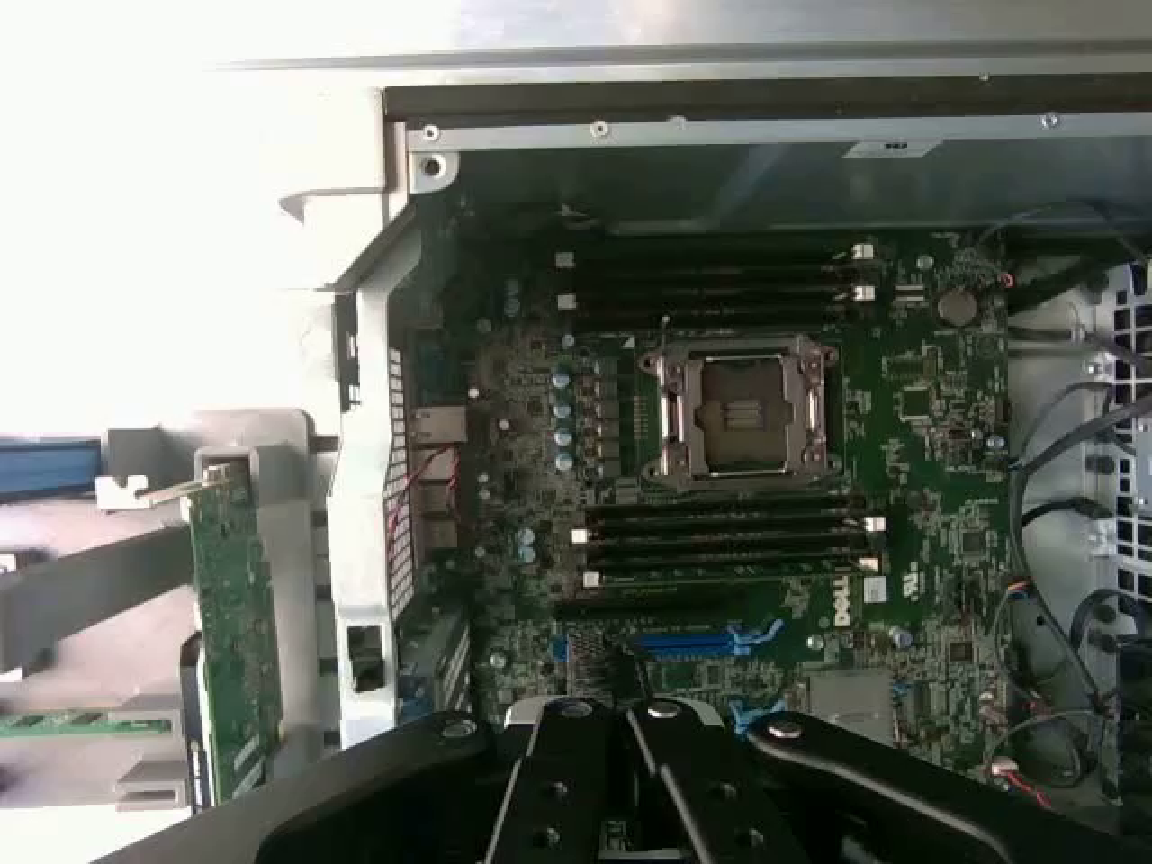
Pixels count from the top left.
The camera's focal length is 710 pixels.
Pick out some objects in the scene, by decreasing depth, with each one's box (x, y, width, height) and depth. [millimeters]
- green circuit board: [412, 234, 596, 540], 358 mm
- blue plastic part: [637, 619, 148, 40], 357 mm
- green circuit board: [0, 709, 171, 31], 350 mm
- green circuit board: [189, 479, 92, 324], 319 mm
- blue plastic part: [0, 439, 101, 61], 287 mm
- blue plastic part: [398, 698, 36, 26], 246 mm

